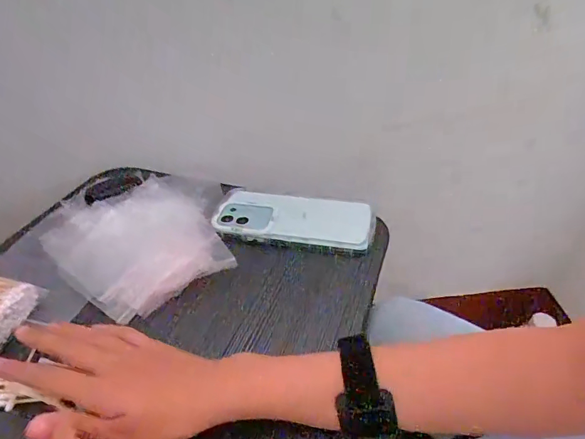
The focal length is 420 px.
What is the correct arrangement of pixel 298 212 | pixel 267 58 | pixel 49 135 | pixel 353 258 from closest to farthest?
1. pixel 267 58
2. pixel 353 258
3. pixel 298 212
4. pixel 49 135

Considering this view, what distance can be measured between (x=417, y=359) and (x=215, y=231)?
8.99 inches

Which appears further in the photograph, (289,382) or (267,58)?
(267,58)

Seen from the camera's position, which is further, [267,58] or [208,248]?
[208,248]

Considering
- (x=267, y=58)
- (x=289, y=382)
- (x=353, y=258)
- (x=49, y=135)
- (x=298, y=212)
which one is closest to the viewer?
(x=289, y=382)

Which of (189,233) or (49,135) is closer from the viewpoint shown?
(189,233)

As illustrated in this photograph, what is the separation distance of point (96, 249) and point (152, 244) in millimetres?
51

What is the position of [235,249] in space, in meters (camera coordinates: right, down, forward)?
(-0.056, 0.030, 0.407)

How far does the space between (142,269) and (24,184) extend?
12.14 inches

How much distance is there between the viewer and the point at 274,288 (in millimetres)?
377

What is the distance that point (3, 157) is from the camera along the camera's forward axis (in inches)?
21.29

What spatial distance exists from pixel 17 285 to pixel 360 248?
11.98 inches

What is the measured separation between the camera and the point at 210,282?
0.377m

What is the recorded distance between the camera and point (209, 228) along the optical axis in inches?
16.86

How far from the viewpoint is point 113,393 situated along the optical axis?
0.895 feet

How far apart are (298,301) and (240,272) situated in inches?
2.36

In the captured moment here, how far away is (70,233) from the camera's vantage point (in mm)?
416

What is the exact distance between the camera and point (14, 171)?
1.823 ft

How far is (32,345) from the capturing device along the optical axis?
0.307 m

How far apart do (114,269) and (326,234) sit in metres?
0.204

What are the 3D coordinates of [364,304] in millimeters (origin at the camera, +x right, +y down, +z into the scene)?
(63, 74, 363)

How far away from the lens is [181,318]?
0.354 m

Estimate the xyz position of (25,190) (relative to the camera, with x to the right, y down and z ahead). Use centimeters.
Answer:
(-36.9, -3.9, 57.8)
